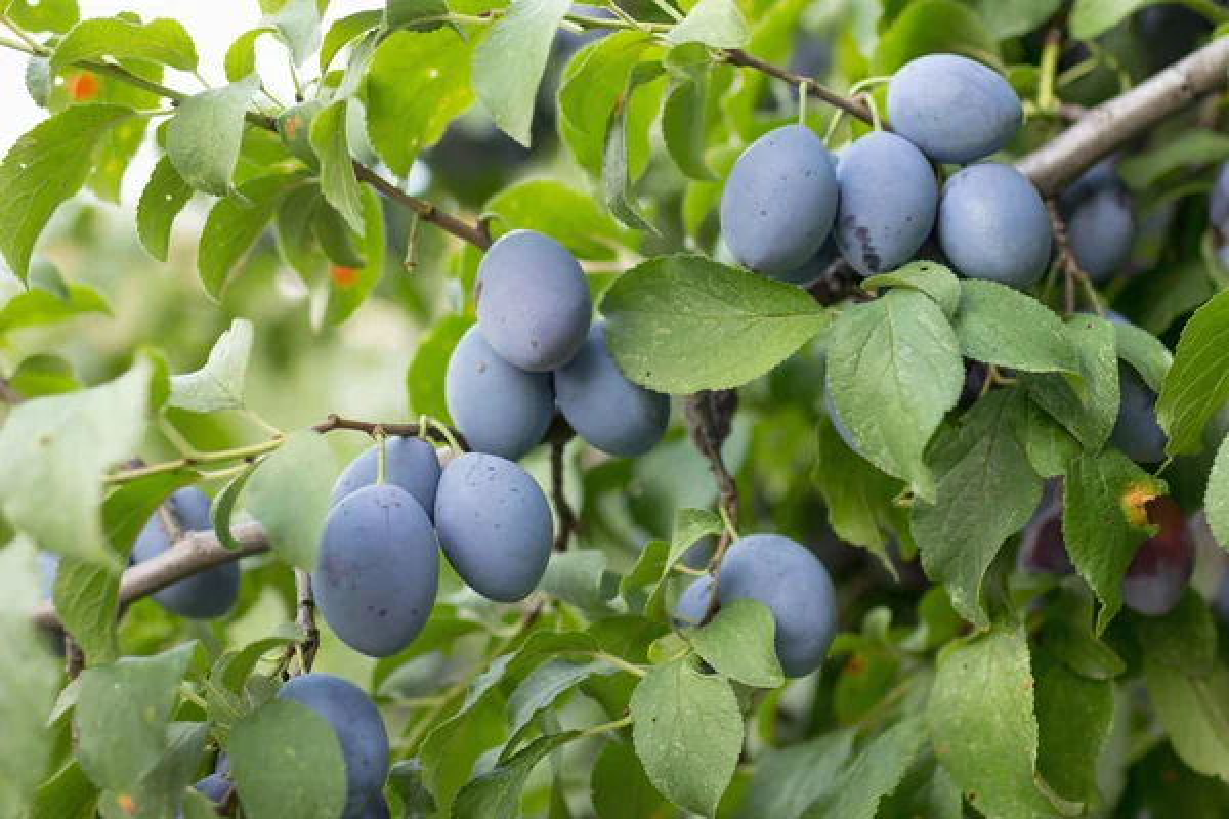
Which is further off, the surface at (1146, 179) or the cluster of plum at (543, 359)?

The surface at (1146, 179).

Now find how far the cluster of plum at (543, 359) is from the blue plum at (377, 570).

About 3.2 inches.

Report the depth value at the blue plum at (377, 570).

About 19.3 inches.

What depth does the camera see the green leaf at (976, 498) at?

About 20.6 inches.

